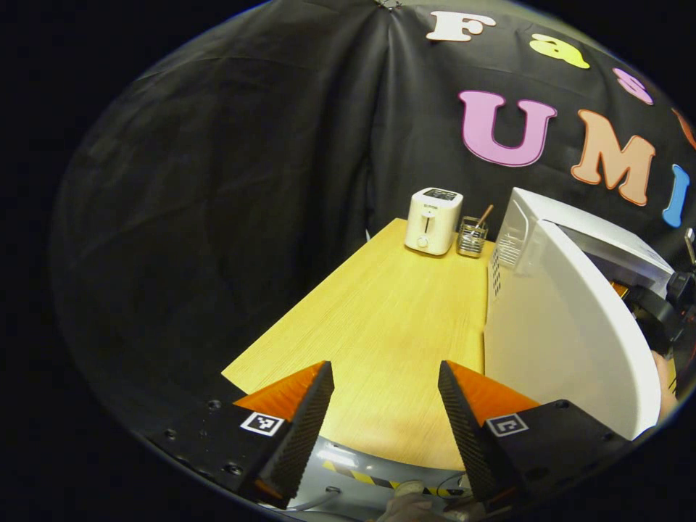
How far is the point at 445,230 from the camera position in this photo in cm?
55.2

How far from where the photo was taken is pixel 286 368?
292mm

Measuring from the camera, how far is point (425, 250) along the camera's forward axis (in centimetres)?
58.7

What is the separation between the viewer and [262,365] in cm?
29.3

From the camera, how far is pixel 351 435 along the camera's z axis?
0.669 feet

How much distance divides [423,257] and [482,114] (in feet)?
1.933

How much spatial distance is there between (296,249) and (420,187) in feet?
1.640

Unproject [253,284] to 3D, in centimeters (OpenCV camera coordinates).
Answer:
(-24.6, 6.6, 55.9)

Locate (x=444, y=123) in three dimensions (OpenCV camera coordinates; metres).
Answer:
(0.302, -0.543, 0.612)

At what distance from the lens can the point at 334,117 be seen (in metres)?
0.593

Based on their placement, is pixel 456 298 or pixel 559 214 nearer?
pixel 559 214

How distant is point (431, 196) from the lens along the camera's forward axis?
22.71 inches

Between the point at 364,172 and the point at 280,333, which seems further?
the point at 364,172

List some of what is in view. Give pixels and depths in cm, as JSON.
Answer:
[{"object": "white toaster", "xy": [433, 220], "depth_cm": 54.2}, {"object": "stick", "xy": [484, 216], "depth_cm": 62.8}, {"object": "wooden table", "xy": [396, 326], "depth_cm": 37.4}]

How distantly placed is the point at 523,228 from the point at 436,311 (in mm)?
237

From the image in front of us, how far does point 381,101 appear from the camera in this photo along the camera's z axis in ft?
2.101

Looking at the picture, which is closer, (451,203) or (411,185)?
(451,203)

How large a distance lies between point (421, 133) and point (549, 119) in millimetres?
458
